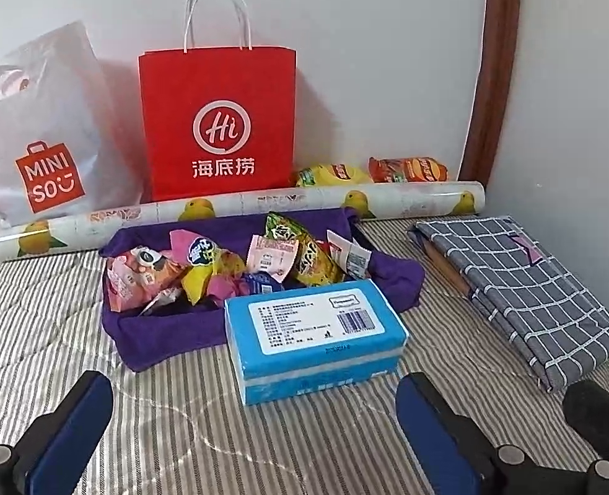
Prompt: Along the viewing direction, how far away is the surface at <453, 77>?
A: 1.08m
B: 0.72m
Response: B

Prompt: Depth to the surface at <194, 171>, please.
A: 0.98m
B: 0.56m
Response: B

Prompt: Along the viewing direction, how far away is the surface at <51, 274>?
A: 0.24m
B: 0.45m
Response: B

